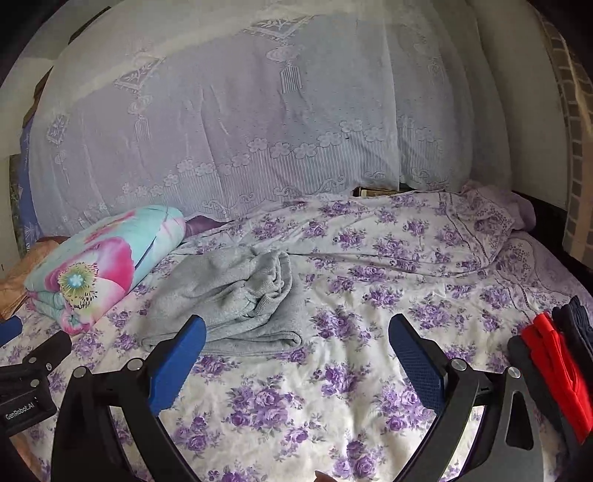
**Question:** Estimate the true distance between the spot at pixel (151, 154) and the spot at pixel (433, 136). Tell me briefly.
**Answer:** I get 76.3 cm.

**Question:** Estimate the camera's range to the spot at pixel (209, 163). Tell me briefly.
**Answer:** About 54.7 cm.

**Question:** Tell me which of the spot at pixel (285, 364) and the spot at pixel (433, 136) sits nearer to the lens. Tell me briefly.
**Answer:** The spot at pixel (285, 364), it seems.

